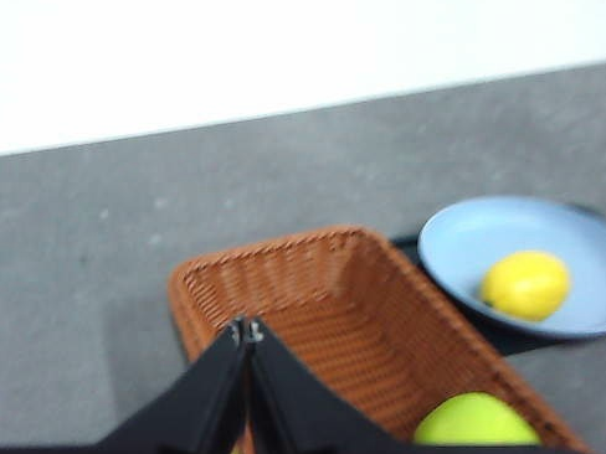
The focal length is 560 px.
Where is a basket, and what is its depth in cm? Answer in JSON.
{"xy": [324, 297], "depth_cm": 50.6}
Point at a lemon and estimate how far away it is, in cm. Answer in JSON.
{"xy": [524, 283], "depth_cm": 46.4}
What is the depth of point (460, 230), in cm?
58.6
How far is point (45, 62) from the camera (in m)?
0.708
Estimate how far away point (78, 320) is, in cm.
49.8
